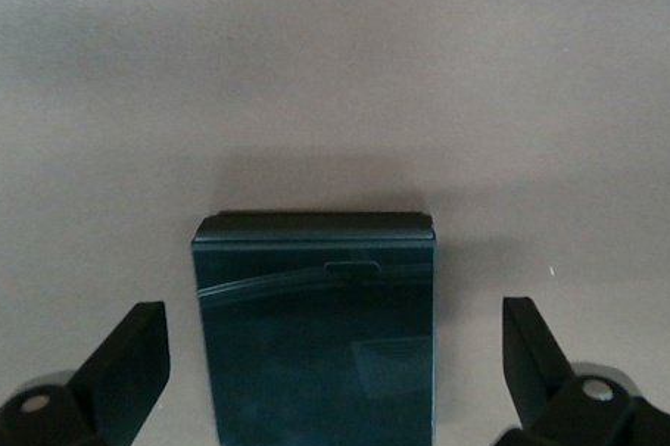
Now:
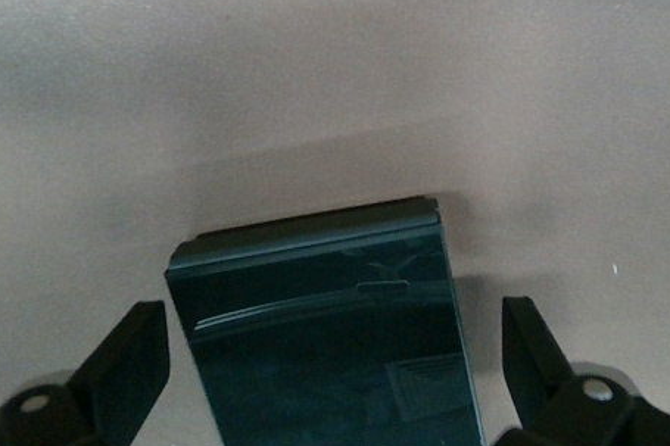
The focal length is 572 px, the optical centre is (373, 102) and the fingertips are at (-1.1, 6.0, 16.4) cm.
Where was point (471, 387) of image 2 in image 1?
[433, 370]
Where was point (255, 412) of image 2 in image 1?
[246, 372]
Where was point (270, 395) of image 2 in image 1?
[261, 359]
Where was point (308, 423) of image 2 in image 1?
[289, 391]
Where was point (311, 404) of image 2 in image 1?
[292, 375]
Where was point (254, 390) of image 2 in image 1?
[248, 353]
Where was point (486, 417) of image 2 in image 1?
[438, 396]
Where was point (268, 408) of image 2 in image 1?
[258, 370]
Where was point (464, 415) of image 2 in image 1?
[422, 396]
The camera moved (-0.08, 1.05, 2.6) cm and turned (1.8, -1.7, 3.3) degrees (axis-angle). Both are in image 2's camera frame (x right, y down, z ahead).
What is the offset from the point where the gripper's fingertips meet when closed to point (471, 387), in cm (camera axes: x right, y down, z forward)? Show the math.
Match in image 1: (433, 370)
Lens distortion: too large to triangulate
Depth by eye ≈ 14.4 cm
Right of the camera = (x − centre x) × depth ÷ focal length = (471 − 373) × 14.4 ÷ 572 = 2.5 cm
Down from the camera = (y − centre y) × depth ÷ focal length = (387 − 102) × 14.4 ÷ 572 = 7.2 cm
Offset = (right, down, depth) − fingertips = (2.5, 7.2, 14.4) − (-1.1, 6.0, 16.4) = (3.6, 1.2, -2.0) cm
Between the fingers? maybe
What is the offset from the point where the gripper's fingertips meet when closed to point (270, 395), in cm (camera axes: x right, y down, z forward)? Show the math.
Match in image 1: (261, 359)
Lens distortion: small, but the point shifts too little to triangulate reliably
Depth by eye ≈ 14.4 cm
Right of the camera = (x − centre x) × depth ÷ focal length = (270 − 373) × 14.4 ÷ 572 = -2.6 cm
Down from the camera = (y − centre y) × depth ÷ focal length = (395 − 102) × 14.4 ÷ 572 = 7.4 cm
Offset = (right, down, depth) − fingertips = (-2.6, 7.4, 14.4) − (-1.1, 6.0, 16.4) = (-1.5, 1.4, -2.0) cm
Between the fingers? maybe
